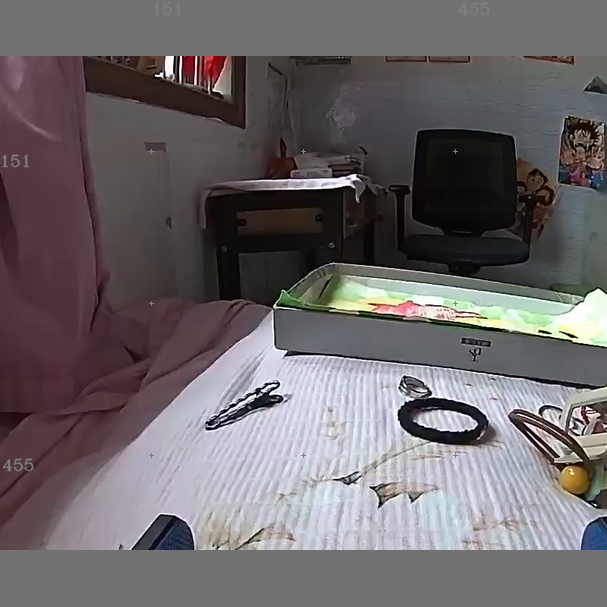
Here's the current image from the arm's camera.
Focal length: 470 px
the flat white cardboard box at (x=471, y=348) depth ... 34.5 cm
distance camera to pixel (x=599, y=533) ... 8.1 cm
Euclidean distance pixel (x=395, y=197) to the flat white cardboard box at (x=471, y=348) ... 159.9 cm
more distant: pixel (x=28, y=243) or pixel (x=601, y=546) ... Pixel (x=28, y=243)
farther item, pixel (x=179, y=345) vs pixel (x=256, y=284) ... Pixel (x=256, y=284)
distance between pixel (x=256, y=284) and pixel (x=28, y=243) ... 105.8 cm
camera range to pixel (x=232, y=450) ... 25.1 cm
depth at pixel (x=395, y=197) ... 185.6 cm
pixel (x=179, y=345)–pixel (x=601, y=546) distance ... 79.1 cm
